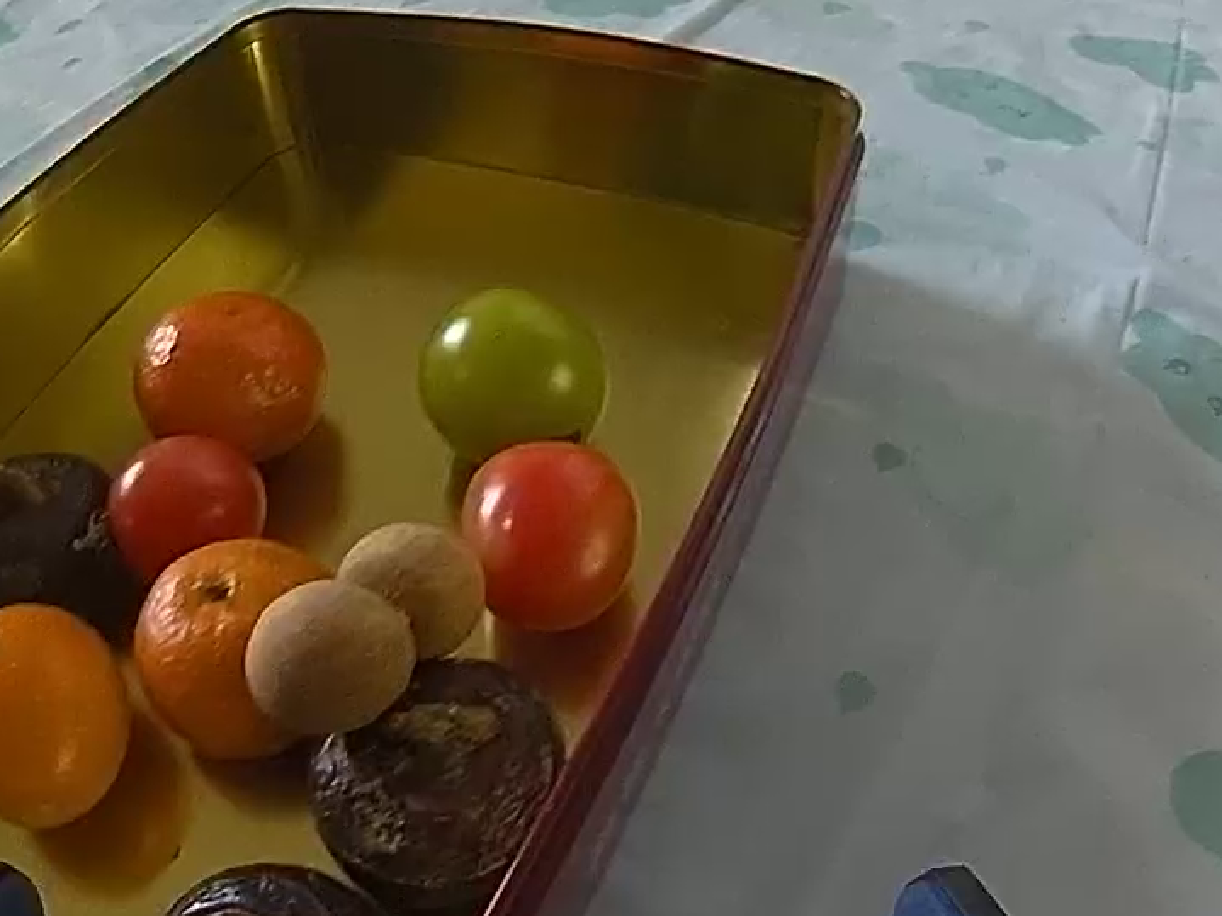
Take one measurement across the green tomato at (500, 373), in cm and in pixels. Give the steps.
Physical size ≈ 3.7 cm
Opposite edges: (419, 395), (600, 348)
Size in pixels = sqrt((600 - 419)^2 + (395 - 348)^2) = 187 px
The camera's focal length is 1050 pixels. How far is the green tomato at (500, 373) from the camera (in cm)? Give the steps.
Distance = focal length * physical size / size in pixels = 1050 * 3.7 / 187 = 20.8 cm
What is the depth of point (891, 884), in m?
0.157
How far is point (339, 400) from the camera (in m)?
0.237
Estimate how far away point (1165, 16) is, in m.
0.341
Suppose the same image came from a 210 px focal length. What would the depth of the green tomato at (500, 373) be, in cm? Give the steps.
Distance = focal length * physical size / size in pixels = 210 * 3.7 / 187 = 4.2 cm
